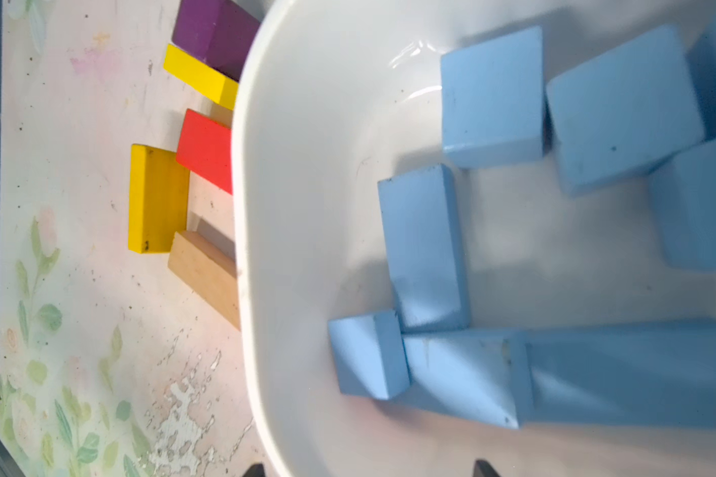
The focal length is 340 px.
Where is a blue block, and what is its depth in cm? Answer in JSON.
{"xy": [625, 114], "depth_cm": 9.2}
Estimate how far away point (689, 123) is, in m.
0.087
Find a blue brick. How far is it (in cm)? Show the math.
Position in the image: (419, 201)
Opposite edges: (387, 255), (462, 245)
Span in pixels = sqrt((462 - 387)^2 + (255 - 245)^2) = 76 px
Real span ≈ 3.0 cm
Distance from the camera = focal length * real span / span in pixels = 340 * 3.0 / 76 = 13.4 cm
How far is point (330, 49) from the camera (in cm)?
11.7
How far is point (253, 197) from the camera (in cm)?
11.6
